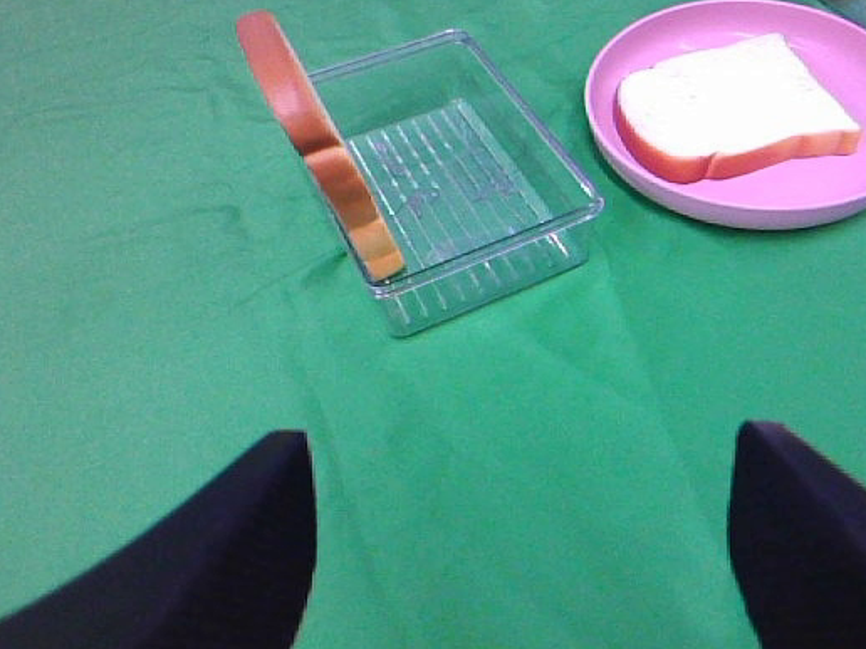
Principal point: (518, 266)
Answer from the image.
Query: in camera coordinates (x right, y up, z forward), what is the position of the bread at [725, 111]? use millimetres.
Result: (129, 97, 518)
